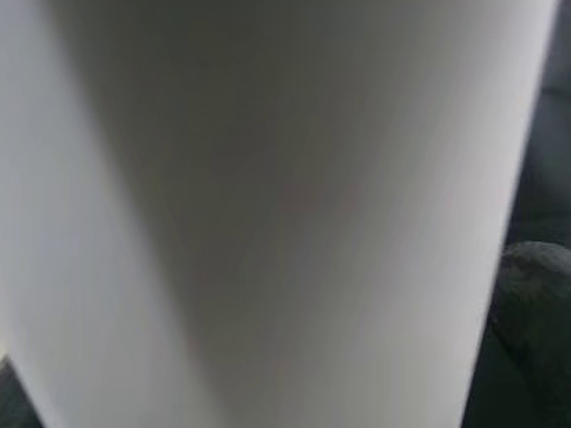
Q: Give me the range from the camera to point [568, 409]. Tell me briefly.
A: About 6.7 cm.
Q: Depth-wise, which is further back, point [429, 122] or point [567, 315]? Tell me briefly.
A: Point [567, 315], I'd say.
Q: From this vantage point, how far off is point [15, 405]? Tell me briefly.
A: Depth: 6.3 cm.
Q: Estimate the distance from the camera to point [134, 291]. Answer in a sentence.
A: It's 5.0 cm away.
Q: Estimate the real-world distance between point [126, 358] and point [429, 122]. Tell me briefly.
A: Best guess: 3.6 cm.
